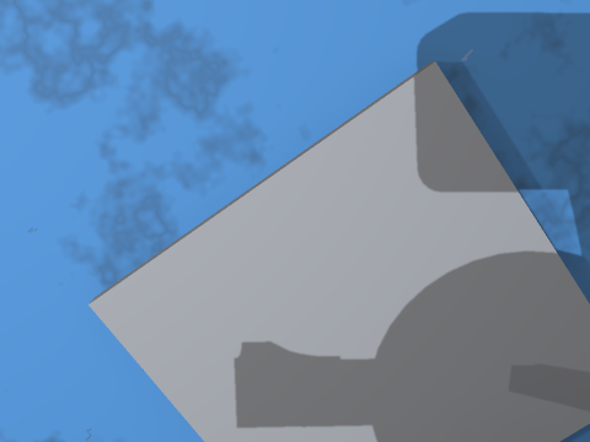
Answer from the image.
Find the distance between the spot at pixel x=241, y=170 and the tile at pixel x=374, y=297.
Answer:
Straight-line distance, the spot at pixel x=241, y=170 to the tile at pixel x=374, y=297: 0.048 m.
How far is the spot at pixel x=427, y=228 from where the picture was taken?
Answer:
The image puts the spot at pixel x=427, y=228 at a depth of 0.165 m.
Distance of the tile at pixel x=374, y=297 from the lens?
Answer:
The camera is separated from the tile at pixel x=374, y=297 by 0.170 m.
How far back from the lens is the spot at pixel x=505, y=65?
Answer:
In camera coordinates, the spot at pixel x=505, y=65 has a depth of 0.161 m.
depth of the spot at pixel x=107, y=149
Answer:
The range from the camera to the spot at pixel x=107, y=149 is 0.168 m.
Less than 0.067 m from the camera: is that where the spot at pixel x=12, y=68 is? True or false?
Answer:
false
